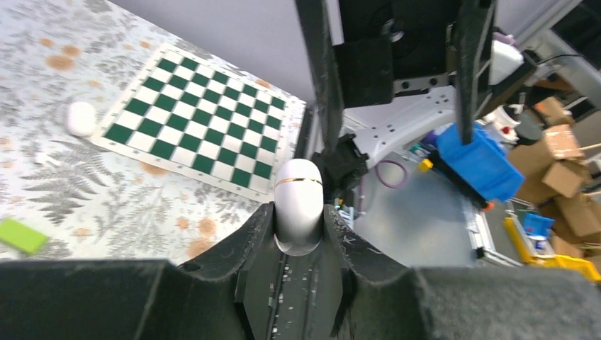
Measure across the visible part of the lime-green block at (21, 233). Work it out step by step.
Real size ≈ 2.6 cm
Endpoints: (16, 247), (25, 226)
Apparent size = √((25 - 16)² + (247 - 226)²) = 23 px
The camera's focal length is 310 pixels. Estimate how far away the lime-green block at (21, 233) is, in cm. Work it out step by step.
Distance = focal length × real size / apparent size = 310 × 2.6 / 23 = 35.0 cm
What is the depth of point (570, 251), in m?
2.633
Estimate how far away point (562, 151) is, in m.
2.526
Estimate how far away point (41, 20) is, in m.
0.582
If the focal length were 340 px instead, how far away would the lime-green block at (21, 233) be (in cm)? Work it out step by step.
Distance = focal length × real size / apparent size = 340 × 2.6 / 23 = 38.4 cm
